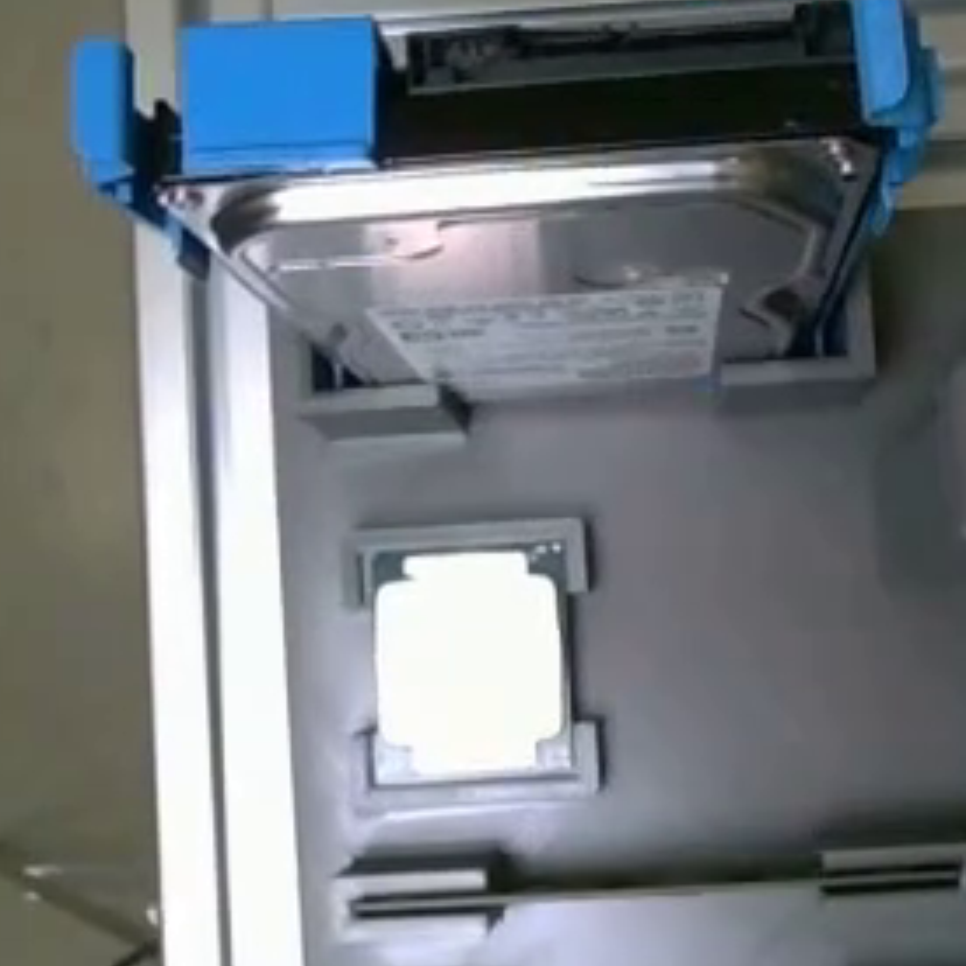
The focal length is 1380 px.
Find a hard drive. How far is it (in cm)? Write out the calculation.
Position in the image: (502, 208)
Endpoints: (156, 222), (901, 182)
Apparent size = sqrt((901 - 156)^2 + (222 - 182)^2) = 746 px
True size: about 11.0 cm
Distance from the camera = focal length * true size / apparent size = 1380 * 11.0 / 746 = 20.3 cm
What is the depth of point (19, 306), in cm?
123.8
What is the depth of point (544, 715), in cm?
31.6
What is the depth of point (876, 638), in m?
0.325
